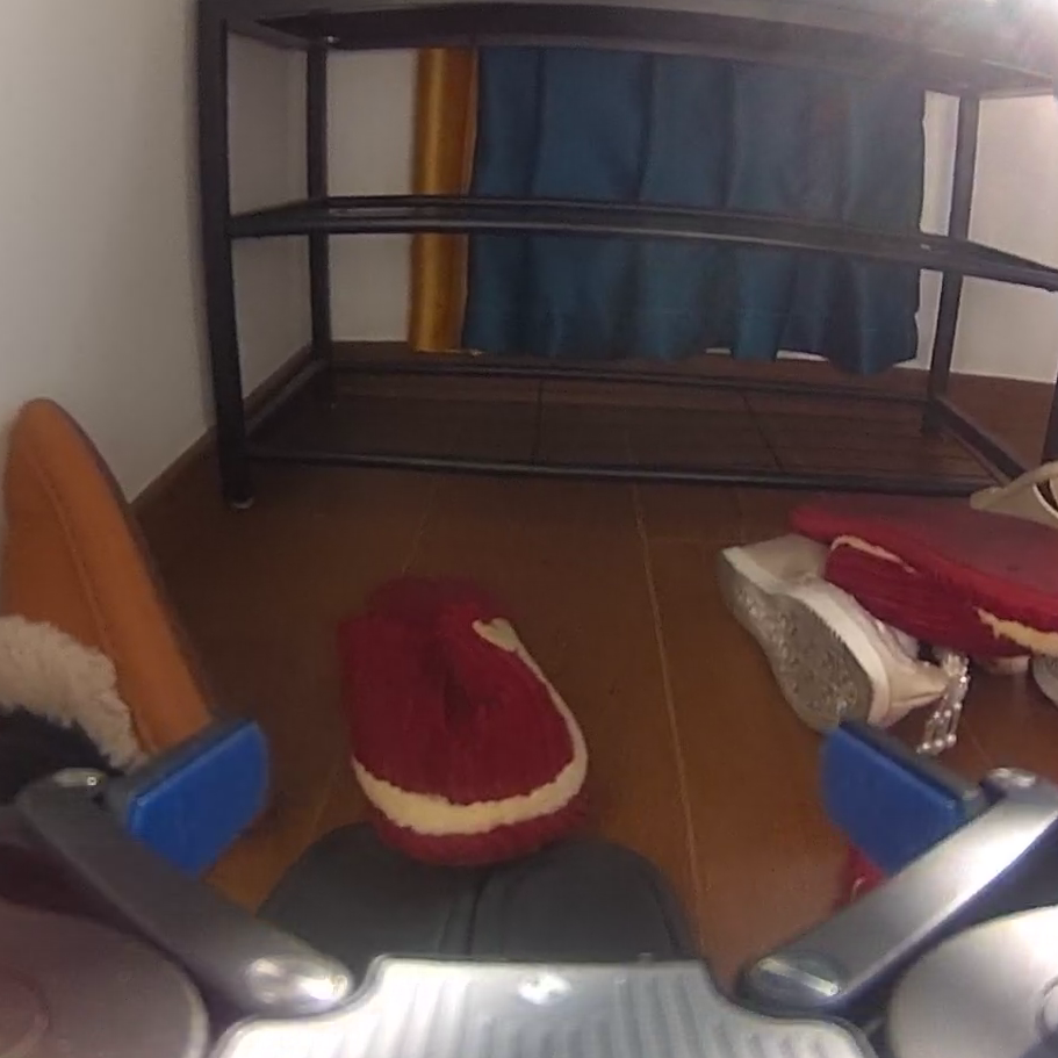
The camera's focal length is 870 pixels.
Prompt: Not the length, the width: how wide is the red slipper at (465, 745)?
A. 0.110 m
B. 0.230 m
Response: A. 0.110 m

Prompt: Which has more distance from the camera: the red slipper at (465, 745) or the black rack?
A. the red slipper
B. the black rack
Response: B. the black rack

